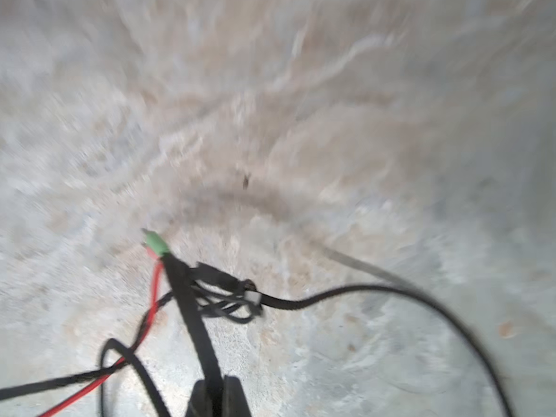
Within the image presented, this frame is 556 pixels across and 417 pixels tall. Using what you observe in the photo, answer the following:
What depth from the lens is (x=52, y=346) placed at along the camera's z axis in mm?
226

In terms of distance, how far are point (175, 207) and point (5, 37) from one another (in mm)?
215

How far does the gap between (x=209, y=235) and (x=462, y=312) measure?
0.541ft

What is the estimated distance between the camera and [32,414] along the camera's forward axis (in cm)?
22.4

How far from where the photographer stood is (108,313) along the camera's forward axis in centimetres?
22.6

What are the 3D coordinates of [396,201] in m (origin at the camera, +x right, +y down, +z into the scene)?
(0.073, -0.003, 0.224)

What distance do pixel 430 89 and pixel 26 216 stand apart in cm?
31.3

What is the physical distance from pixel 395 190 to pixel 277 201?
75 millimetres

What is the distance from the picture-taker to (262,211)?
0.226m

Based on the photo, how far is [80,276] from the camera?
228 mm

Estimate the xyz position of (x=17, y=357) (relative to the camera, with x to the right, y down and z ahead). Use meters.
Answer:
(-0.216, 0.116, 0.227)

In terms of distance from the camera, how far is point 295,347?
22.0cm

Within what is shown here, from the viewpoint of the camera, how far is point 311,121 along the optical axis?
0.228m

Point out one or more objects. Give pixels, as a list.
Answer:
- green plug (156, 243)

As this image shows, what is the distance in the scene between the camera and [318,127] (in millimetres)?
228
